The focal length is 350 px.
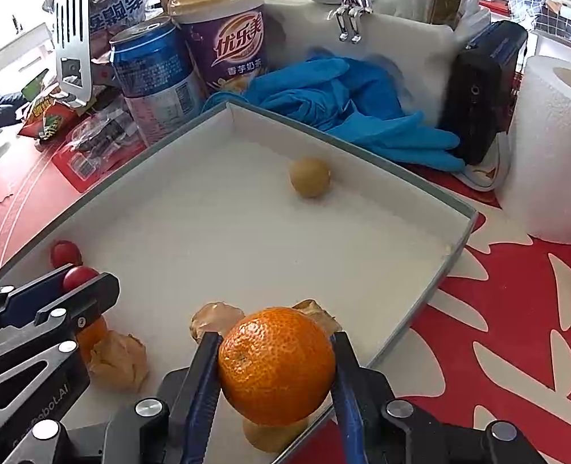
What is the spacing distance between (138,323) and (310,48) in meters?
0.24

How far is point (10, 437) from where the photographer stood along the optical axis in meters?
0.07

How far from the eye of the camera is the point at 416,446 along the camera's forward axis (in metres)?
0.06

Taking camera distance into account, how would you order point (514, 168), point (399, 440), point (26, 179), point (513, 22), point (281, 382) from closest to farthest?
1. point (399, 440)
2. point (281, 382)
3. point (514, 168)
4. point (513, 22)
5. point (26, 179)

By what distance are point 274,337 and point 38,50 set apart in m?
3.08

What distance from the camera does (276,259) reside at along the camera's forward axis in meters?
0.20

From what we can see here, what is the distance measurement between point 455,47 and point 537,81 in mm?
70

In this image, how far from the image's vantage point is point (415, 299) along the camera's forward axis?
0.568 feet

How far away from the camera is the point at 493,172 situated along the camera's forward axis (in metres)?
0.22

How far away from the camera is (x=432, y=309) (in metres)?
0.17

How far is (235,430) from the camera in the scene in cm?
14.0

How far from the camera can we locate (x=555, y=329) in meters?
0.15

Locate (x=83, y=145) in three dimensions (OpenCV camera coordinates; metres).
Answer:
(-0.195, -0.087, 0.294)

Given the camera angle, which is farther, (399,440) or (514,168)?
(514,168)

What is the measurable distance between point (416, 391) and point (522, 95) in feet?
0.57

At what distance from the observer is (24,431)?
70mm

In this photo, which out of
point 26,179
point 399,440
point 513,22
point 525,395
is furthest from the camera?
point 26,179

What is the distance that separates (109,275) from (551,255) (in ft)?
0.85

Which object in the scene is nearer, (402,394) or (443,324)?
(402,394)

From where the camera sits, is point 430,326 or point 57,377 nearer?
point 57,377

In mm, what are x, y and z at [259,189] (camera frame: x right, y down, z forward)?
(-18, -29, 241)

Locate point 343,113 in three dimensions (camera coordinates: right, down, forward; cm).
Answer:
(4.3, -8.7, 24.5)
